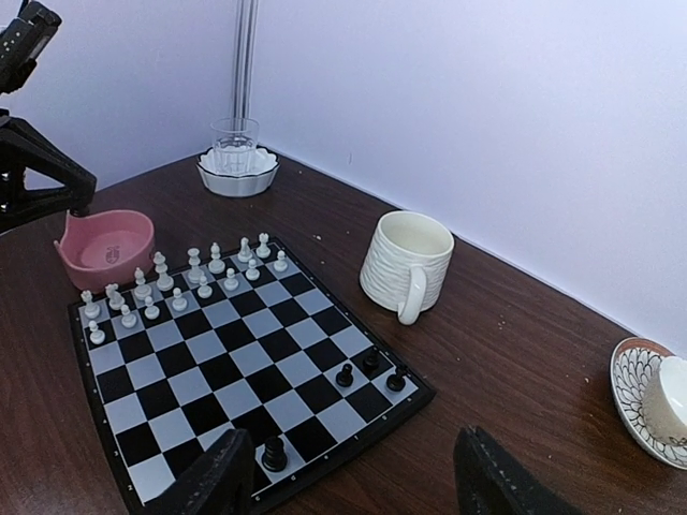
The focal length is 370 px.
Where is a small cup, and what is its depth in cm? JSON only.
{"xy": [394, 258], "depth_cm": 38.4}
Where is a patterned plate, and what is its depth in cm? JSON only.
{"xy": [638, 356], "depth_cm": 38.1}
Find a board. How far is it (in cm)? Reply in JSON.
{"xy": [253, 354], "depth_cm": 32.2}
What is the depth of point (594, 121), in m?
0.412
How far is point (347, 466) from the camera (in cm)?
26.5
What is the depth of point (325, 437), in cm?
26.8
